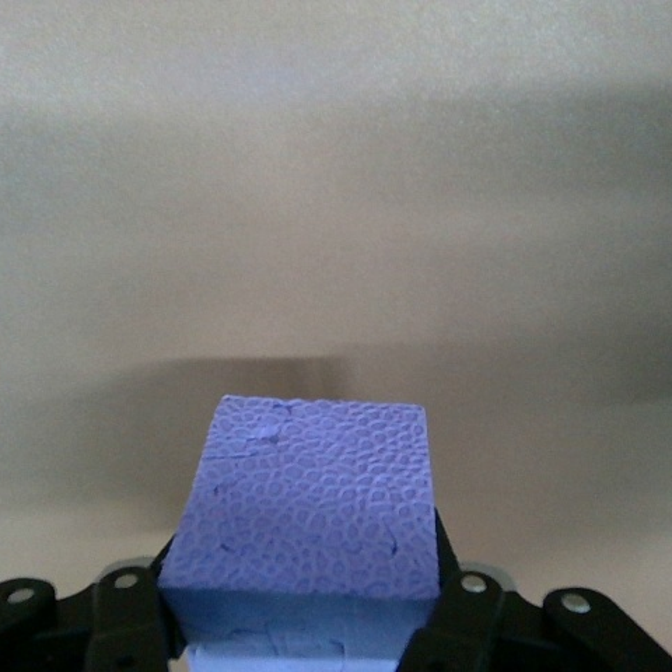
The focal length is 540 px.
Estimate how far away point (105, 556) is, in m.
0.23
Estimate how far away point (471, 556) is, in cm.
25.7
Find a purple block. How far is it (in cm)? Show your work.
Position in the image: (310, 517)
Opposite edges: (179, 525), (435, 537)
Apparent size = √((435 − 179)² + (537 − 525)²) = 256 px
Physical size ≈ 5.8 cm
Distance from the camera = focal length × physical size / apparent size = 540 × 5.8 / 256 = 12.2 cm
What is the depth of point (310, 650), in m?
0.12
